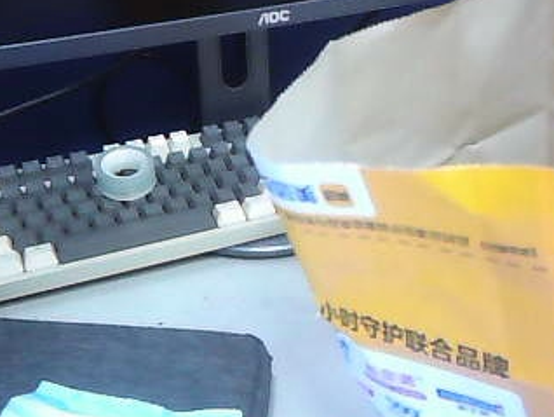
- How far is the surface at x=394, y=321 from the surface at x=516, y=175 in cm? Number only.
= 8
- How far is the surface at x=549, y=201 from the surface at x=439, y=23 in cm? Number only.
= 13
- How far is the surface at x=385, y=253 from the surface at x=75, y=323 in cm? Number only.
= 34
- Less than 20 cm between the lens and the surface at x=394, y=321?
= No
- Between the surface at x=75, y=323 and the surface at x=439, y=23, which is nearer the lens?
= surface at x=439, y=23
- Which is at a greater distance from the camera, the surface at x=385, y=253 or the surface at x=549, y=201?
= surface at x=385, y=253
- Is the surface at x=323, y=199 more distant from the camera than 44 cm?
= No
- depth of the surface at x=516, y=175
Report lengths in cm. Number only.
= 18
